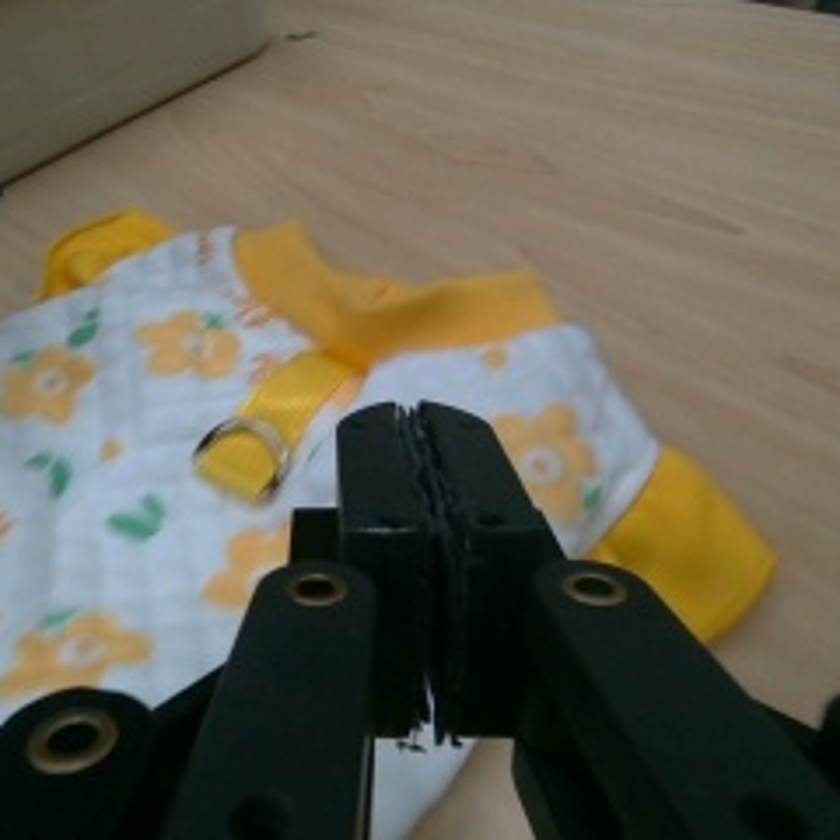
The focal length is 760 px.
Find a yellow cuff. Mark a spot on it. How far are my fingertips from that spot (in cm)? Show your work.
Where the fingertips would meet: at (401, 463), depth ≈ 11.2 cm
Yellow cuff: at (680, 540), depth ≈ 16.7 cm
Ahead = object depth − fingertip depth = 16.7 − 11.2 = 5.5 cm
Right of the fingertips ≈ 6.6 cm
Down from the fingertips ≈ 2.0 cm
Straight-line distance = √(ahead² + right² + down²) = √(5.5² + 6.6² + 2.0²) = 8.8 cm
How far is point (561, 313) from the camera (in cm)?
24.0
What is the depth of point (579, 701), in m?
0.061
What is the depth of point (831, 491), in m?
0.185
